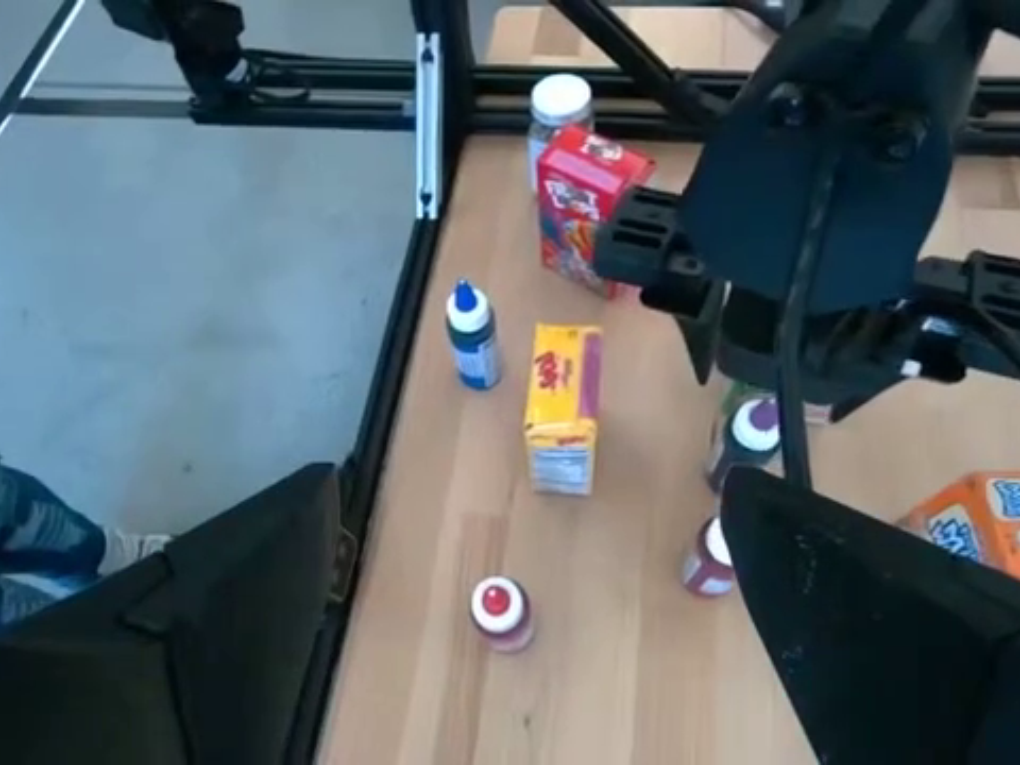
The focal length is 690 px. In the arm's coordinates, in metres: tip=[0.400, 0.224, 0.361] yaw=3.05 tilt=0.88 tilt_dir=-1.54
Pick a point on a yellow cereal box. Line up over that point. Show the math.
Yellow cereal box: at (557, 417)
Going straight down, the gripper lands at: (575, 694)
Offset right in the image ~ 0.001 m
Offset up in the image ~ 0.132 m
Image right, in the arm's axes = (cos(yaw), sin(yaw)) = (cos(3.05), sin(3.05)) = (-0.996, 0.091)
Image up, in the arm's axes = (-sin(yaw), cos(yaw)) = (-0.091, -0.996)
Move = offset right * image right + offset up * image up = 0.001 * (-0.996, 0.091) + 0.132 * (-0.091, -0.996) = (-0.013, -0.131) m
Target = tip + move = (0.400, 0.224) + (-0.013, -0.131) = (0.387, 0.093) m
Length of the move = sqrt((-0.013)**2 + (-0.131)**2) = 0.132 m
Lined up before the move (within 0.02 m)? 0.132 >= 0.02, so no
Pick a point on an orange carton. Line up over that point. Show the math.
Orange carton: at (997, 519)
Going straight down, the gripper lands at: (575, 694)
Offset right in the image ~ 0.211 m
Offset up in the image ~ 0.067 m
Image right, in the arm's axes = (cos(yaw), sin(yaw)) = (cos(3.05), sin(3.05)) = (-0.996, 0.091)
Image up, in the arm's axes = (-sin(yaw), cos(yaw)) = (-0.091, -0.996)
Move = offset right * image right + offset up * image up = 0.211 * (-0.996, 0.091) + 0.067 * (-0.091, -0.996) = (-0.216, -0.048) m
Target = tip + move = (0.400, 0.224) + (-0.216, -0.048) = (0.184, 0.176) m
Length of the move = sqrt((-0.216)**2 + (-0.048)**2) = 0.221 m
Lined up before the move (within 0.02 m)? 0.221 >= 0.02, so no
